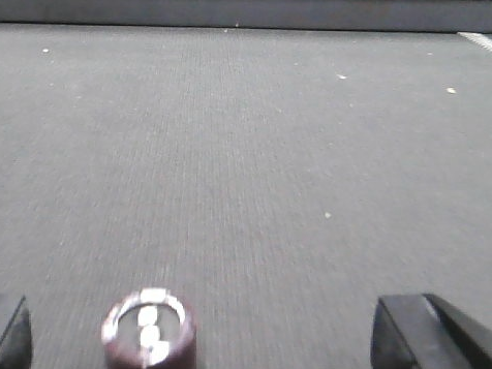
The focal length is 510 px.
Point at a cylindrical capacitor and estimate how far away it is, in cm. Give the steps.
Position in the image: (148, 330)
Endpoints: (106, 368), (196, 363)
Span in pixels = sqrt((196 - 106)**2 + (368 - 363)**2) = 90 px
Actual span ~ 2.6 cm
Depth = focal length * actual span / span in pixels = 510 * 2.6 / 90 = 14.7 cm
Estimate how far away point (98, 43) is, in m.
0.508
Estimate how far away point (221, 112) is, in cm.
38.8
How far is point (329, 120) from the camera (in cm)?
38.6
